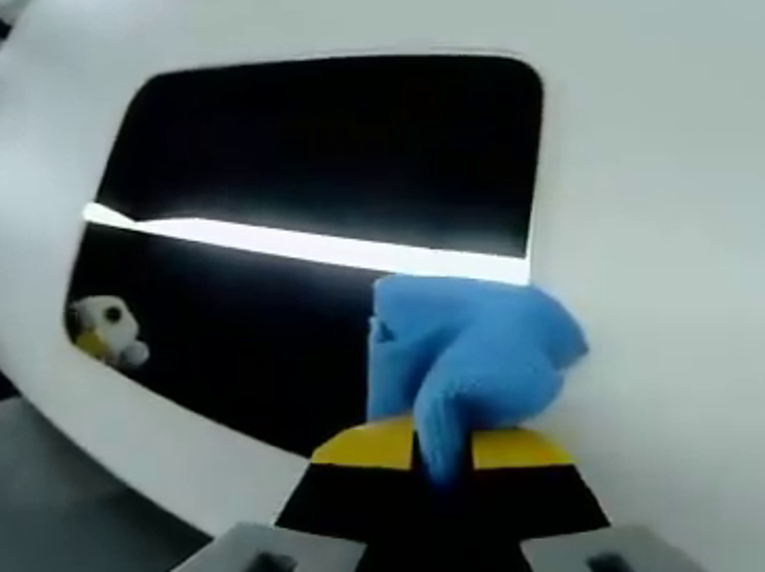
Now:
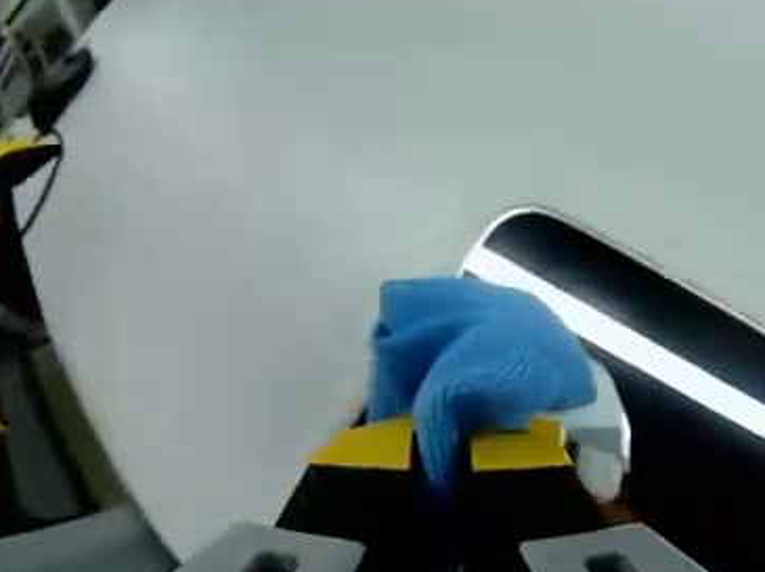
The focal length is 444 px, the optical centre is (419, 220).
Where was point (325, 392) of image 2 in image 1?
[78, 224]
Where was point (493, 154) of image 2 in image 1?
[141, 67]
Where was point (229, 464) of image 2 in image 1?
[46, 304]
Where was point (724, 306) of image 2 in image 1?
[242, 61]
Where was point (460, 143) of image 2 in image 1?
[128, 72]
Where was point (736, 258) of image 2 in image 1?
[257, 37]
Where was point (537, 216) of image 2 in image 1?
[153, 79]
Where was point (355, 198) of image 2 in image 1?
[87, 126]
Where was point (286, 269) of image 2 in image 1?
[62, 179]
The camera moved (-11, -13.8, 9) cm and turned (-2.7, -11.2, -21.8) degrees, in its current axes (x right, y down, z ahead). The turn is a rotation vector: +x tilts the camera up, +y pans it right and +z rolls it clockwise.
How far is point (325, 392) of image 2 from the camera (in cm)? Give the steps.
In image 1: (78, 224)
Lens distortion: too large to triangulate
Depth ≈ 14.9 cm
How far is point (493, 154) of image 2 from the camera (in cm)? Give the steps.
In image 1: (141, 67)
Lens distortion: too large to triangulate
Depth ≈ 16.6 cm
